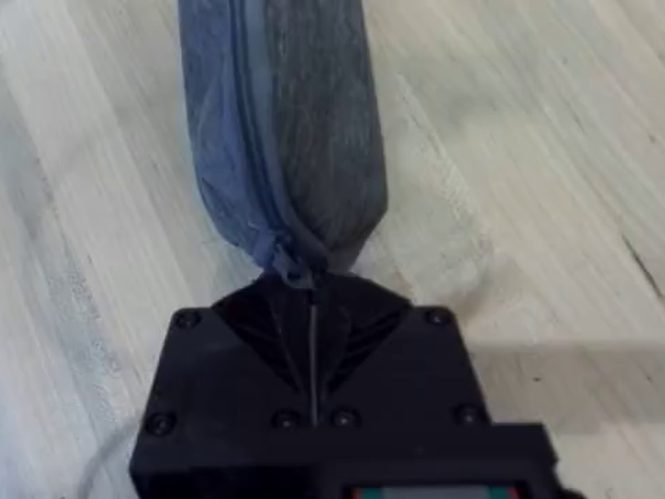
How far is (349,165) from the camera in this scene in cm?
20.5

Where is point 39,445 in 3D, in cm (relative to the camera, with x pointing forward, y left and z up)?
(23.0, 13.6, -9.1)

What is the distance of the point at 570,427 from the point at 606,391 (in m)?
0.021

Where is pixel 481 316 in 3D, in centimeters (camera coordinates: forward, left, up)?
(22.3, -6.4, -2.9)

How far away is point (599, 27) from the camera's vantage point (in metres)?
0.240

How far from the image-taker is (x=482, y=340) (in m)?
0.221

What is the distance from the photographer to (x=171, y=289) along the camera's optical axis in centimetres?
23.7

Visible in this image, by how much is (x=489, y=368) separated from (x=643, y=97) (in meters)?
0.139

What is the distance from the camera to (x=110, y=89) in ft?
0.848

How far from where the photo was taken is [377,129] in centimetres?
22.8

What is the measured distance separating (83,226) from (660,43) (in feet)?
0.934

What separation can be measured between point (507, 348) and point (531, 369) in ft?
0.040

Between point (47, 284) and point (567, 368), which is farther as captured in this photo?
point (47, 284)

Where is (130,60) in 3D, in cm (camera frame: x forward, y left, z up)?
(26.0, 10.6, 9.9)

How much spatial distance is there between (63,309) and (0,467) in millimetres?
77

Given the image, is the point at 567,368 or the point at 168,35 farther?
the point at 168,35

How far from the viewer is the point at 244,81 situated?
0.566ft

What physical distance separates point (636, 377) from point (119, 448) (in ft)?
0.734

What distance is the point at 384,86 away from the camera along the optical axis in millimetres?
245

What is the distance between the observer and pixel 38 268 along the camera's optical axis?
0.245 m

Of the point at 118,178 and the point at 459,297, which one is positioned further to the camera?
the point at 118,178
